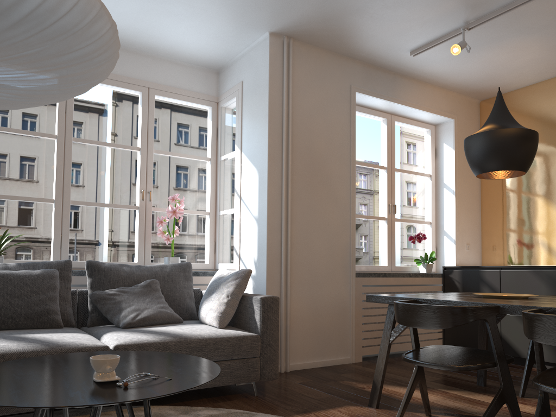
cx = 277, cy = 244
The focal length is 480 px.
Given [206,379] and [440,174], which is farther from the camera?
[440,174]

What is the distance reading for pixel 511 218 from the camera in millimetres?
5136

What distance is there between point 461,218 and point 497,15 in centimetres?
220

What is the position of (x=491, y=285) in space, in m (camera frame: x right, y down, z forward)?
(2.02, 0.38, 4.54)

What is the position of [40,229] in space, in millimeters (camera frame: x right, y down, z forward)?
(-25931, -1601, 52414)

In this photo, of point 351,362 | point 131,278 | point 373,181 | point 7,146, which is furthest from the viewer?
point 373,181

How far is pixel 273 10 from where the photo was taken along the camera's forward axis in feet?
11.9

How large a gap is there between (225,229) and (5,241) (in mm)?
27070

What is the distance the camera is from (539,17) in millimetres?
3687

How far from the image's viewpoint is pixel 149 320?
318 centimetres

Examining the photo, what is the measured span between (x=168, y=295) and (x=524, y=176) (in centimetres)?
385

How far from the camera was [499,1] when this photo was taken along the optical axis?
3.49 metres

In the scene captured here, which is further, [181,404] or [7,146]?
[7,146]

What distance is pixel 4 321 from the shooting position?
291cm

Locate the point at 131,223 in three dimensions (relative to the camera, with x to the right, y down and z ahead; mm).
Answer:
(-15984, -2254, 52447)

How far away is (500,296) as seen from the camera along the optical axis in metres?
2.73

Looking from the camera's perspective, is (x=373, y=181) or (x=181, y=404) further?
(x=373, y=181)

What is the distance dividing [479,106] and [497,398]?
421cm

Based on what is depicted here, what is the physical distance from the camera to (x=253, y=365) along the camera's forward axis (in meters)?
3.11

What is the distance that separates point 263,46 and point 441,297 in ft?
8.47

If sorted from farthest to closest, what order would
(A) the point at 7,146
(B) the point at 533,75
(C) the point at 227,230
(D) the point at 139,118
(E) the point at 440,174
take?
1. (A) the point at 7,146
2. (D) the point at 139,118
3. (C) the point at 227,230
4. (E) the point at 440,174
5. (B) the point at 533,75

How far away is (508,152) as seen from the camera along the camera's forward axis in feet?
8.92

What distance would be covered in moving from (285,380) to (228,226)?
2702cm
